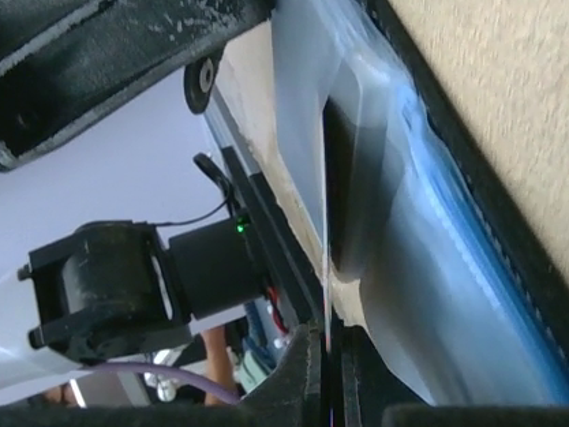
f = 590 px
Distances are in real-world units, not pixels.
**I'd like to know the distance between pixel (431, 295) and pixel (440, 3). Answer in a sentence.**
The straight-line distance between pixel (431, 295) and pixel (440, 3) is 2.2 in.

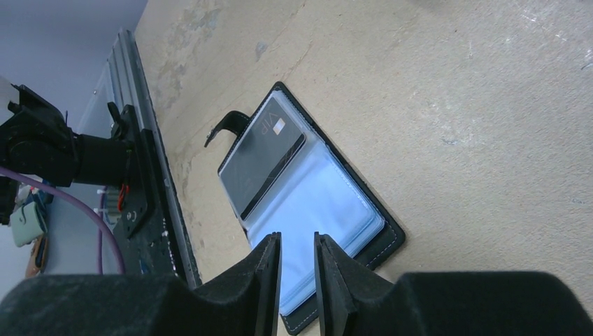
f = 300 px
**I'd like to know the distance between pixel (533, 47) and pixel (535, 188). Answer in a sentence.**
The straight-line distance between pixel (533, 47) and pixel (535, 188) is 2.5 in.

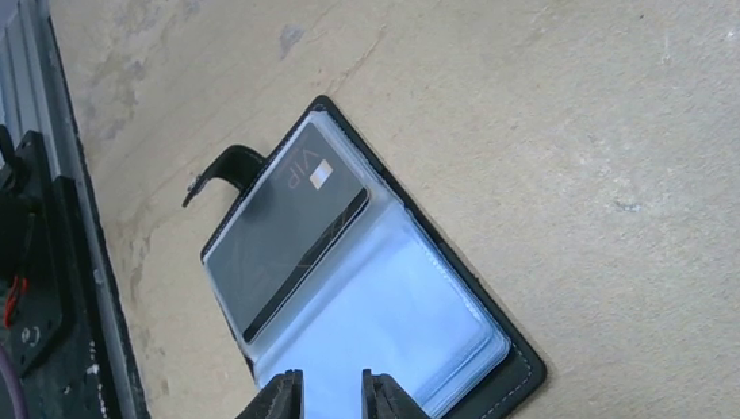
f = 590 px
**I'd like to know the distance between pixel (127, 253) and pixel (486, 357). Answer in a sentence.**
The straight-line distance between pixel (127, 253) and pixel (486, 357) is 9.8 in.

